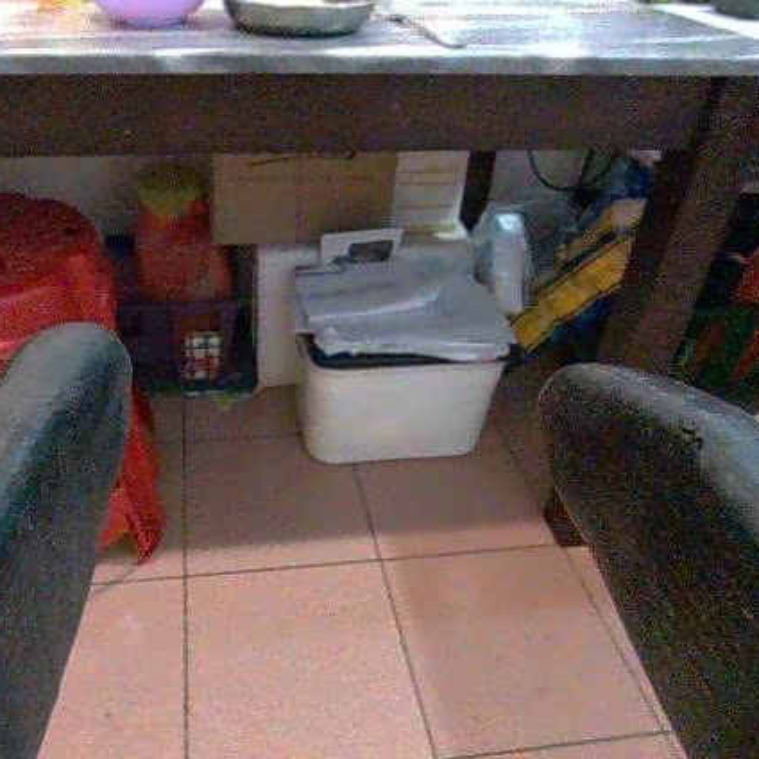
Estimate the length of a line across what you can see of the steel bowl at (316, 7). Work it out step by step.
Actual size: about 13.3 cm
Endpoints: (226, 7), (373, 7)
Size in pixels = 373 - 226 = 147 px
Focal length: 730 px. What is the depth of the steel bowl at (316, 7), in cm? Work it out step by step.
Distance from the camera = focal length * actual size / size in pixels = 730 * 13.3 / 147 = 66.0 cm
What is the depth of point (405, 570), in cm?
104.1
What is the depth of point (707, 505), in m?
0.07
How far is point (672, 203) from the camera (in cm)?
78.3
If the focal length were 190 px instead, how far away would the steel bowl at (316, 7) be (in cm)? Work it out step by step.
Distance from the camera = focal length * actual size / size in pixels = 190 * 13.3 / 147 = 17.2 cm
